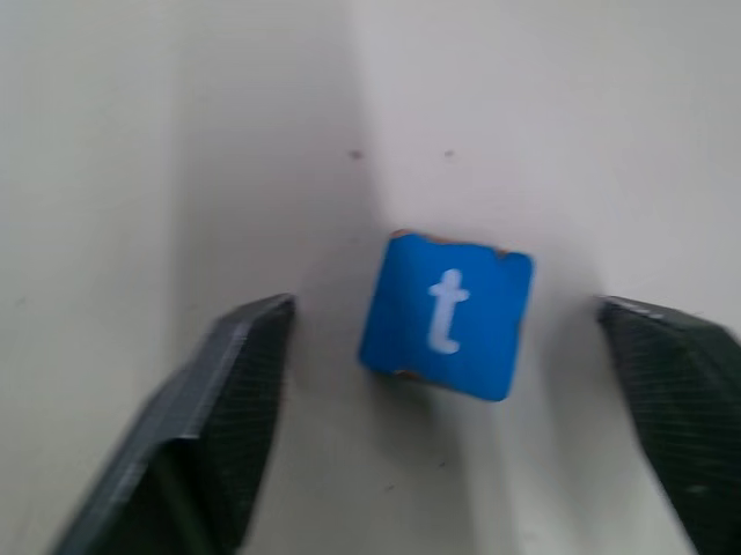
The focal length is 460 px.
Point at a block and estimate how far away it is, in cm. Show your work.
Location: (448, 303)
Opposite edges: (375, 295), (519, 330)
Size in pixels = sqrt((519 - 375)**2 + (330 - 295)**2) = 148 px
Physical size ~ 2.9 cm
Distance = focal length * physical size / size in pixels = 460 * 2.9 / 148 = 9.0 cm
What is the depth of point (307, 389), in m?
0.10
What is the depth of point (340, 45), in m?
0.12
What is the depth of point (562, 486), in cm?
9.3
